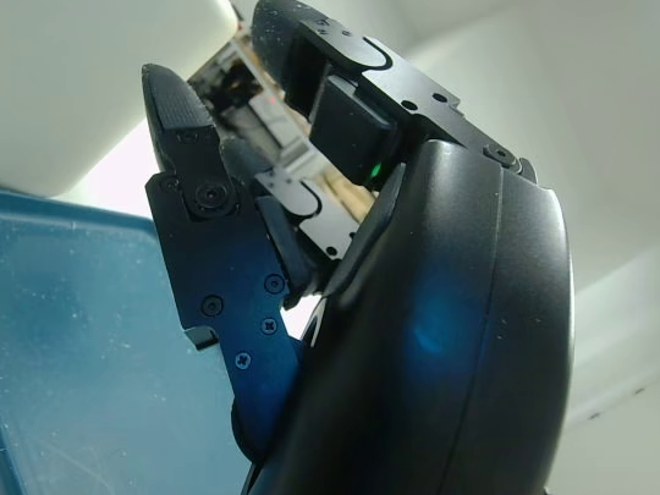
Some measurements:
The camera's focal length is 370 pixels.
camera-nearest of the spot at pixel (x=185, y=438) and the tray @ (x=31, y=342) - the tray @ (x=31, y=342)
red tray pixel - no red tray in this image
